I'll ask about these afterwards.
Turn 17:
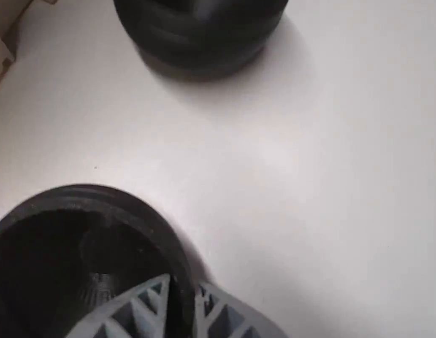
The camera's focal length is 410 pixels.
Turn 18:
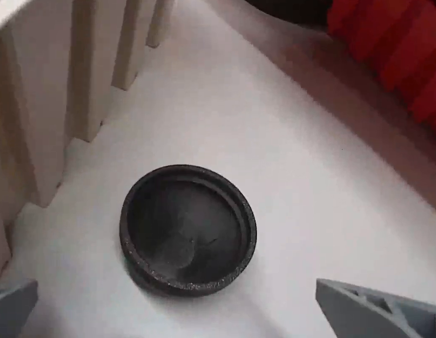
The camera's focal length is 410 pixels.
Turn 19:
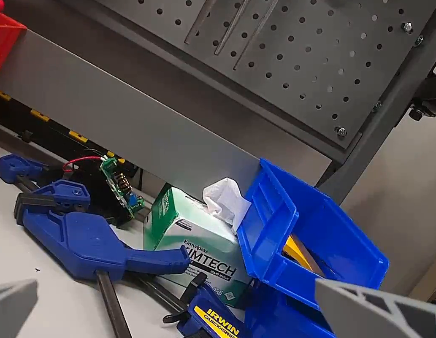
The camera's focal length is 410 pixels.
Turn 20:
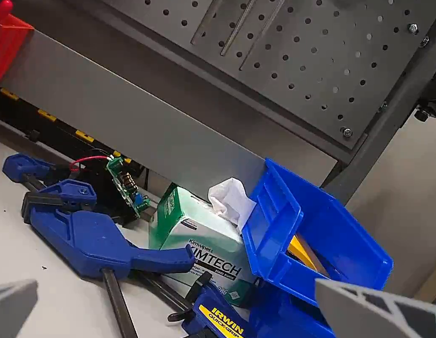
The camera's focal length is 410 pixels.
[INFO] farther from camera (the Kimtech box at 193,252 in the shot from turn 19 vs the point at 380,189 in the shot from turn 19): The point at 380,189 in the shot from turn 19.
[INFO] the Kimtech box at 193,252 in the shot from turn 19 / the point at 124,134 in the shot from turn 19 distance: 6.5 inches.
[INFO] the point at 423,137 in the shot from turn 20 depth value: 26.7 inches.
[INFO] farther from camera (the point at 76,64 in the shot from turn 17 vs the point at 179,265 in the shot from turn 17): The point at 76,64 in the shot from turn 17.
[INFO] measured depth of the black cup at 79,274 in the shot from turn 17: 5.0 inches.
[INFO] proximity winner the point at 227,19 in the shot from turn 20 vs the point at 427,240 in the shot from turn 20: The point at 227,19 in the shot from turn 20.
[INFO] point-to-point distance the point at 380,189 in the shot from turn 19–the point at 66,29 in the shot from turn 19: 21.7 inches.
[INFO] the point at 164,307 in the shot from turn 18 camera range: 6.9 inches.
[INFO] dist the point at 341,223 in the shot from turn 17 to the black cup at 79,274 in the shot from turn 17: 3.5 inches.
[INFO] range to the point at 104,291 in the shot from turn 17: 5.0 inches.
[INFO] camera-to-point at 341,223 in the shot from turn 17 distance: 5.5 inches.
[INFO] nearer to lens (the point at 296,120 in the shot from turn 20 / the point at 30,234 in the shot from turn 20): The point at 30,234 in the shot from turn 20.
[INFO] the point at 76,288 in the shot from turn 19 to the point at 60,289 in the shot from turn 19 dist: 0.7 inches.
